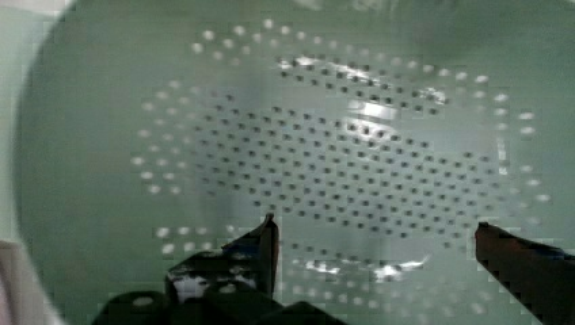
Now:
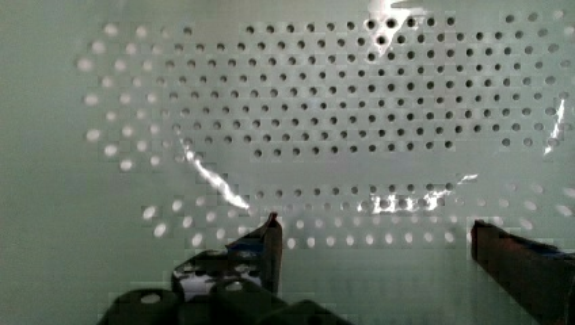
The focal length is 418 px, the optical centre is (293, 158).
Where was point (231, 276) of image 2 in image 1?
on the gripper
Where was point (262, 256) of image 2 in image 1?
on the gripper
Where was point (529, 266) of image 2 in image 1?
on the gripper
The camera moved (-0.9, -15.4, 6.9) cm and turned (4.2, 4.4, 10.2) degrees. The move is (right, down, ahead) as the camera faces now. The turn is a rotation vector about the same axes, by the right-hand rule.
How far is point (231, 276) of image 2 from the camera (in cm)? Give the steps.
In image 1: it moves with the camera, so can't triangulate
Depth by eye ≈ 11.0 cm
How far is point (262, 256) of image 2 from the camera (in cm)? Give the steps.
In image 1: it moves with the camera, so can't triangulate
Depth by eye ≈ 12.3 cm
